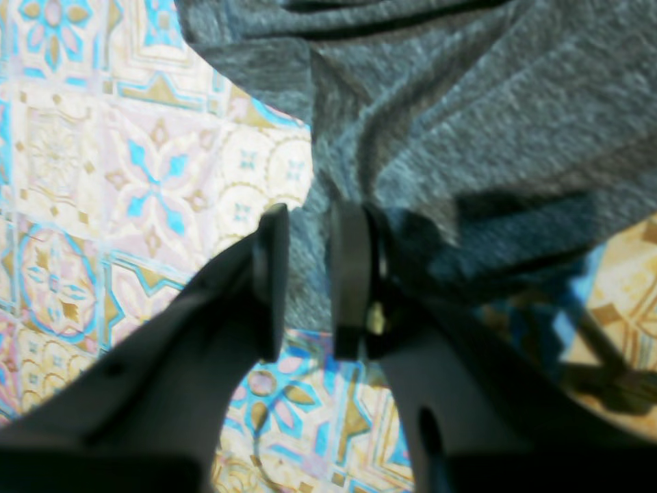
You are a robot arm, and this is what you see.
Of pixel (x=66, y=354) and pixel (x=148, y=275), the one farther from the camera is pixel (x=66, y=354).
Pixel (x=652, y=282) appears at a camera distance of five inches.
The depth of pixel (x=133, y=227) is nine inches.
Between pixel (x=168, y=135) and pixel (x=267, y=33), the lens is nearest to pixel (x=267, y=33).
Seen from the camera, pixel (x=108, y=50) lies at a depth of nine inches.
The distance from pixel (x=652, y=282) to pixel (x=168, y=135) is nine inches.
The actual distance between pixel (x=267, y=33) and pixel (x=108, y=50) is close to five inches.
